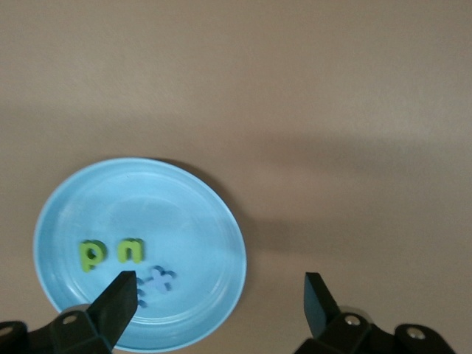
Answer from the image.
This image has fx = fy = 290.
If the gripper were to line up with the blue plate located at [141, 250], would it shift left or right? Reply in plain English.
With respect to the fingers, the blue plate located at [141, 250] is located on the left.
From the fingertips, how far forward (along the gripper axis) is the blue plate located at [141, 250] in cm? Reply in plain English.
To be level with the blue plate located at [141, 250], the gripper must still advance 11.7 centimetres.
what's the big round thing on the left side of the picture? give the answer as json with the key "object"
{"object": "plate"}
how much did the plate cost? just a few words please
can't tell from the photo
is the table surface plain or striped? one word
plain
